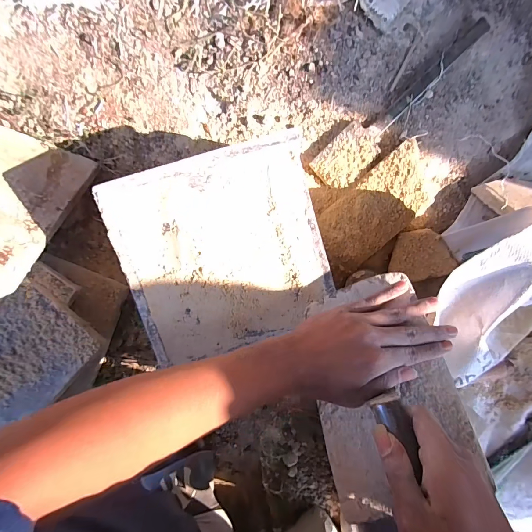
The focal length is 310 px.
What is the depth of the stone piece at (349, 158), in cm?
46.4
